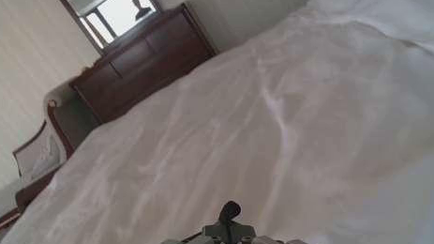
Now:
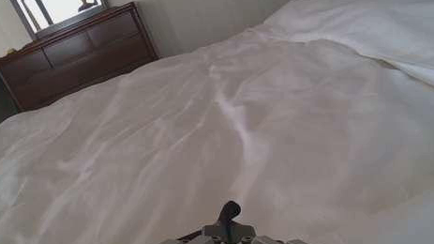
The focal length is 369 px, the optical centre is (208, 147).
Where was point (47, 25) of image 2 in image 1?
[111, 38]
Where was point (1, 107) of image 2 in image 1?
[84, 120]
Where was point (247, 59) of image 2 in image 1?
[290, 48]
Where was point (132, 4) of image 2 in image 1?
[183, 5]
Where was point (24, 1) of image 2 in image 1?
[87, 18]
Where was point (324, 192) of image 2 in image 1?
[339, 170]
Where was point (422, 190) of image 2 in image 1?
[411, 160]
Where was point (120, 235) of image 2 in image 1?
[190, 219]
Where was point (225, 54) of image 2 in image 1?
[271, 45]
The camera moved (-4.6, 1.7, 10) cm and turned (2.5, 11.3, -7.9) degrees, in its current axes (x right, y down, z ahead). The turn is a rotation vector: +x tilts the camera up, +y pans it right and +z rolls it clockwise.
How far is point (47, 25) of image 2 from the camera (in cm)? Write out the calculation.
Match in image 1: (111, 38)
Lens distortion: small
With the camera's turn undone = (111, 38) rotated by (-2.5, -11.3, 7.9) degrees = (46, 30)
Disparity in y = 30 - 25 = 5 px, too small to triangulate
Depth ~ 300.3 cm
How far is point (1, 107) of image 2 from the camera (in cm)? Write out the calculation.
Match in image 1: (84, 120)
Lens distortion: small
With the camera's turn undone = (84, 120) rotated by (-2.5, -11.3, 7.9) degrees = (1, 111)
Disparity in y = 111 - 107 = 4 px, too small to triangulate
Depth ~ 285.6 cm
